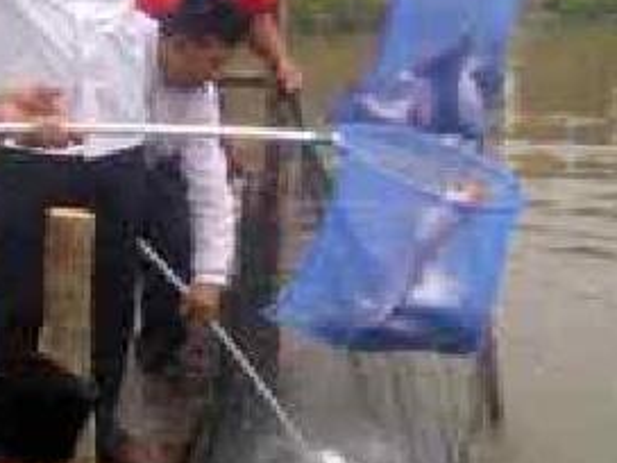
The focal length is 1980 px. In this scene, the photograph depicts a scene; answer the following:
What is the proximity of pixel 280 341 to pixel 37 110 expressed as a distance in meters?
2.39

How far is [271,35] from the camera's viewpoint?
6255 mm

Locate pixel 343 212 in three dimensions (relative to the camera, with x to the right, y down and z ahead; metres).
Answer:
(0.07, -0.04, 3.97)

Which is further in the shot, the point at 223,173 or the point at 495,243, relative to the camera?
the point at 223,173

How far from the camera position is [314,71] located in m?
14.0

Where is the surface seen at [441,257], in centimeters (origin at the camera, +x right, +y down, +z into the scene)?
(28, 5, 412)

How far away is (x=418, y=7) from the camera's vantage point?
5.27 metres

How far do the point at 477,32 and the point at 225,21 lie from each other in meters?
0.72

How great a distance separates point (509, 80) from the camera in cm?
1352

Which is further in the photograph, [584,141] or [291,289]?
[584,141]

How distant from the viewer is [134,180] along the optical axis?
455 cm

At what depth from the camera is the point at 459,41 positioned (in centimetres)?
530

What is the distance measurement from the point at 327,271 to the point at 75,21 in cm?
86

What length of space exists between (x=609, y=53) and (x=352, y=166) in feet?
36.2

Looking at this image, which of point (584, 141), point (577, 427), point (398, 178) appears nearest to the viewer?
point (398, 178)

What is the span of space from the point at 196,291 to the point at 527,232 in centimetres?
488

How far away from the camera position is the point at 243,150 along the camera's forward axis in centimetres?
762

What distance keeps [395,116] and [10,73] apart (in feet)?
4.06

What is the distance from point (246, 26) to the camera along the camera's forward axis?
16.9ft

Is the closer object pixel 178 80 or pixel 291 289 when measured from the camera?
pixel 291 289

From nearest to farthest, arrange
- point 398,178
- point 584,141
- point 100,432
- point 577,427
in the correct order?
point 398,178 < point 100,432 < point 577,427 < point 584,141

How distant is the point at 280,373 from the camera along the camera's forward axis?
576 cm

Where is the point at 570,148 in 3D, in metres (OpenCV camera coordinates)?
(1.52, -0.48, 11.46)
